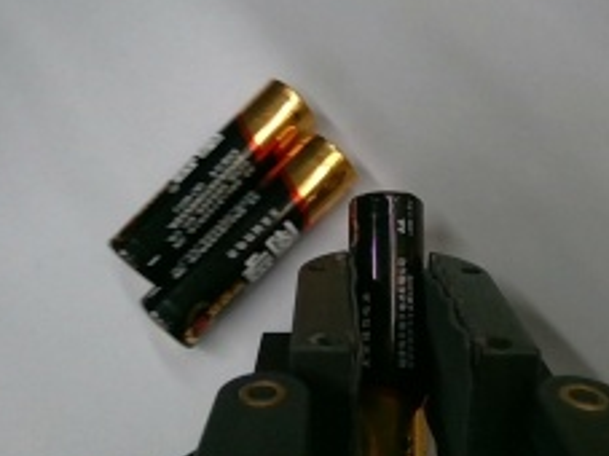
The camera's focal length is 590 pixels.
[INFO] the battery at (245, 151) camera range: 11.8 cm.
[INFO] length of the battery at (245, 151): 4.8 cm.
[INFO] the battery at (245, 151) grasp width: 1.2 cm.
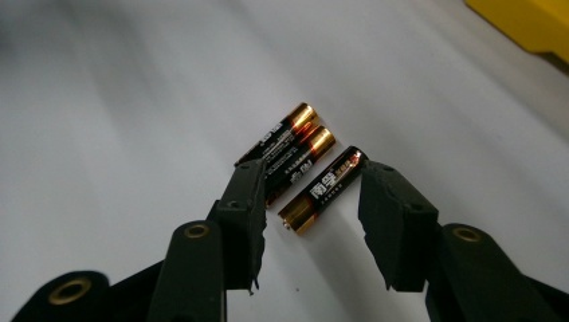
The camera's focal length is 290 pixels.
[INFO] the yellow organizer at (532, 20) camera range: 15.3 cm.
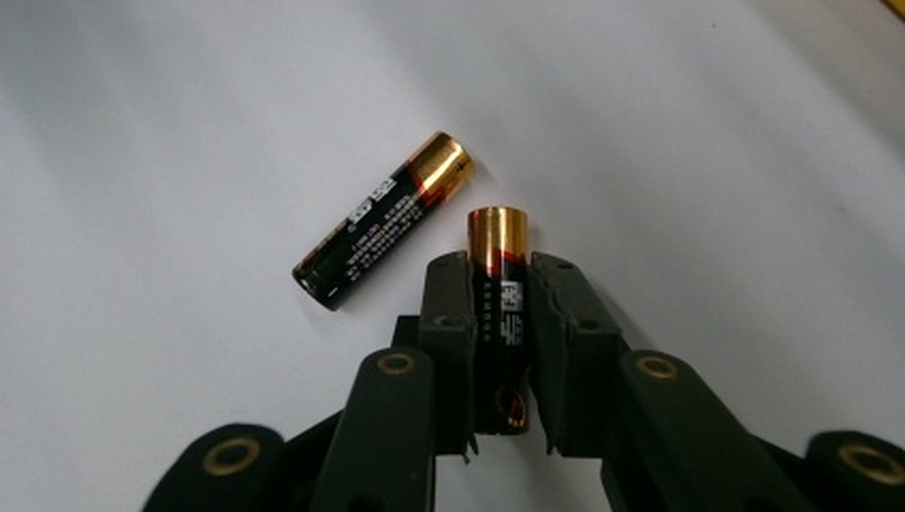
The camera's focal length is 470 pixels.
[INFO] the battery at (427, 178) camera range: 10.8 cm.
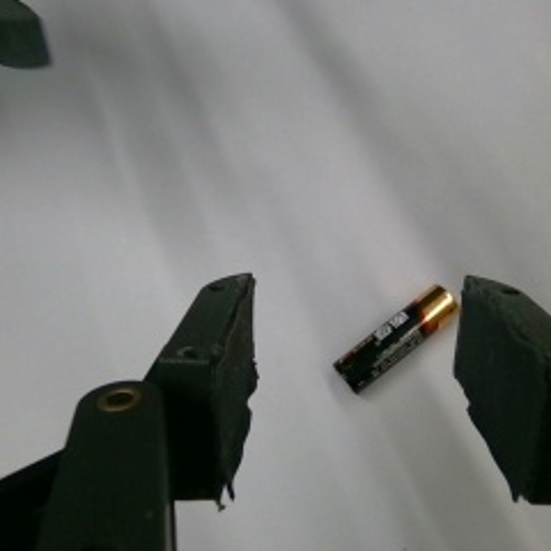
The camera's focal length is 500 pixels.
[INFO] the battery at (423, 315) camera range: 17.7 cm.
